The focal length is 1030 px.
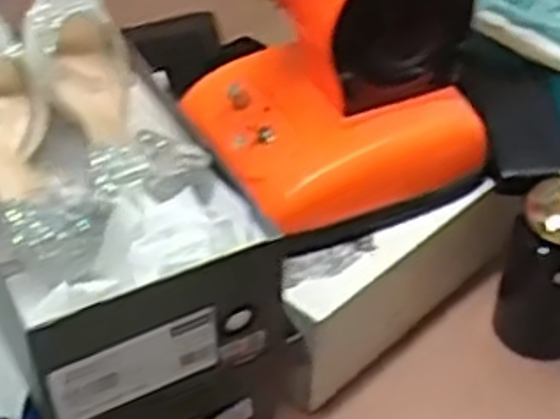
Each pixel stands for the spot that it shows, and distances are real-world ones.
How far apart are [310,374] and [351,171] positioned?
0.159 metres

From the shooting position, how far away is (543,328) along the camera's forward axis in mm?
849

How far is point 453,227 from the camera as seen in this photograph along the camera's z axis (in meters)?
0.836

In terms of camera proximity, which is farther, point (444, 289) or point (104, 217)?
point (444, 289)

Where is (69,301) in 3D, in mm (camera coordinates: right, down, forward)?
(-113, 50, 568)

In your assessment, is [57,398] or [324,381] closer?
[57,398]

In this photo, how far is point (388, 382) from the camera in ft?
2.714

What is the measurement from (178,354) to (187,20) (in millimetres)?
595

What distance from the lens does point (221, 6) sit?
4.030 ft

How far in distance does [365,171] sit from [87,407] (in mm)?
280

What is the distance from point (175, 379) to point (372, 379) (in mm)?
250

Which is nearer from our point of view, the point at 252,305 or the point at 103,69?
the point at 252,305

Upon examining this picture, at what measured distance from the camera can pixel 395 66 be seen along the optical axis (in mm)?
769

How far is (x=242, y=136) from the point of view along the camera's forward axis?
78.6 cm

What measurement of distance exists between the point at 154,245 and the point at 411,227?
0.881 ft

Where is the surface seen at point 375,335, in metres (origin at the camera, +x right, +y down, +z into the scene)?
(0.075, 0.099, 0.805)

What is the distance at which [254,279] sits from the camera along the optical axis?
621 millimetres

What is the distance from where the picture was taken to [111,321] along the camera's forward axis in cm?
57.5

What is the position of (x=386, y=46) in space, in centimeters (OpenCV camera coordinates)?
(7.7, -11.8, 74.8)

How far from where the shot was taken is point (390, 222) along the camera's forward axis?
2.599 ft

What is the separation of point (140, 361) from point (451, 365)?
329 millimetres

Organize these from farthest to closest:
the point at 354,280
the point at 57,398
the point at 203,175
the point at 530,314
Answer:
the point at 530,314 > the point at 354,280 > the point at 203,175 > the point at 57,398

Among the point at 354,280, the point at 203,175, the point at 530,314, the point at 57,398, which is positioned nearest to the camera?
the point at 57,398
